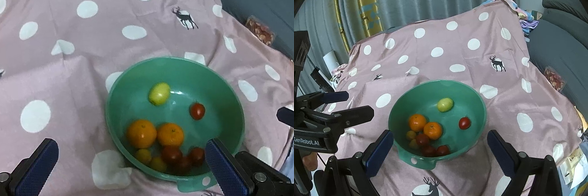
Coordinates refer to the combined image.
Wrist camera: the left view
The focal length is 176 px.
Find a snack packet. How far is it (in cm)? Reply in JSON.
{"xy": [259, 31], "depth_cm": 48.9}
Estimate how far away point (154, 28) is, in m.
0.494
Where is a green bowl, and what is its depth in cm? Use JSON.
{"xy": [228, 93], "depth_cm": 26.4}
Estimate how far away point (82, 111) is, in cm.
29.6
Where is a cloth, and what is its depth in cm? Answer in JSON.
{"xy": [77, 21], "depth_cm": 49.7}
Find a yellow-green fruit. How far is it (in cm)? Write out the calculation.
Pixel: (158, 93)
Edge pixels: (152, 104), (167, 83)
Size in pixels = sqrt((167 - 152)^2 + (104 - 83)^2) = 26 px
Actual size ≈ 4.6 cm
Depth = focal length * actual size / size in pixels = 176 * 4.6 / 26 = 31.1 cm
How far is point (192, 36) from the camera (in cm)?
49.7
